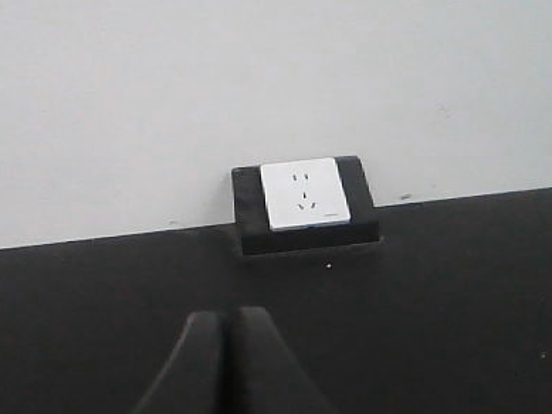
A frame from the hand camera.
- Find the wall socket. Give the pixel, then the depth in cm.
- (301, 197), 75.9 cm
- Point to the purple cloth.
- I can't spot any purple cloth.
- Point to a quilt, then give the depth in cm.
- I don't see any quilt in this image.
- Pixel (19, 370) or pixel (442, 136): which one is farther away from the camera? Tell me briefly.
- Farther: pixel (442, 136)
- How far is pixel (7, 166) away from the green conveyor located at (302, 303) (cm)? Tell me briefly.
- I don't see the green conveyor anywhere in the frame.
